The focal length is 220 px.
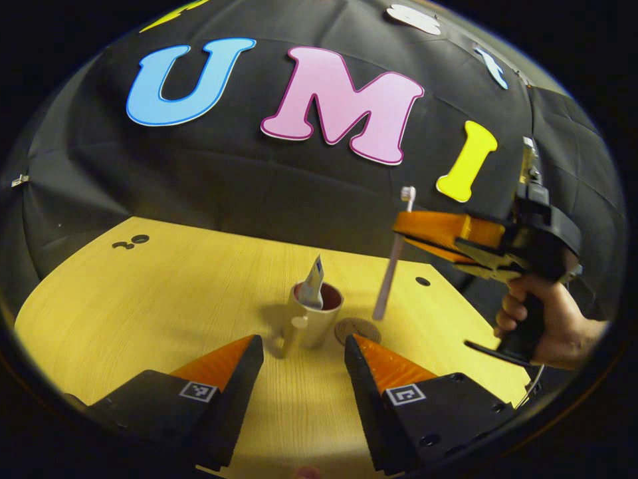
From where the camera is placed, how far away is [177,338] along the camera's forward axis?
23.4 cm

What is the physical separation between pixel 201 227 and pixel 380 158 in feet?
1.771

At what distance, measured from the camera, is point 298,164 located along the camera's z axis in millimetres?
479

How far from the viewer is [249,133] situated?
414 millimetres

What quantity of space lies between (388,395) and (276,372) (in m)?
0.240

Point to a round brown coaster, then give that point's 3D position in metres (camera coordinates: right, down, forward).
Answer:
(357, 328), at (0.075, 0.192, 0.368)

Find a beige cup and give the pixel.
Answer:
[313, 317]

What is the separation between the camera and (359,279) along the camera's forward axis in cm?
54.2

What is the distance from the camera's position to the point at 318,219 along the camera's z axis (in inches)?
22.98

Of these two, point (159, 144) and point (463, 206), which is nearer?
point (159, 144)

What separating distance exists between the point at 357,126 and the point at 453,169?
0.317 metres

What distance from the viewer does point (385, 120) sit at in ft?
1.382

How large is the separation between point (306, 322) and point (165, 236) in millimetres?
488

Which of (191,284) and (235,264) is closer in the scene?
(191,284)

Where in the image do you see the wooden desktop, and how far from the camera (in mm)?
[163, 306], 279 mm

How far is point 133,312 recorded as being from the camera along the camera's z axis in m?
0.236

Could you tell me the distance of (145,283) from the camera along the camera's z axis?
30.8 centimetres

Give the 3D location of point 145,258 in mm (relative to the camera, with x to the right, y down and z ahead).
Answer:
(-398, 46, 372)

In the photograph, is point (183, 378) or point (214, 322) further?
point (214, 322)

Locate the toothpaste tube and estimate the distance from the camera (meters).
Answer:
(314, 283), 0.277 meters

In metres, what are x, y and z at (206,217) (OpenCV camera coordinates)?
(-0.318, -0.074, 0.542)

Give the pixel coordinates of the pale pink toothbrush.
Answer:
[392, 266]
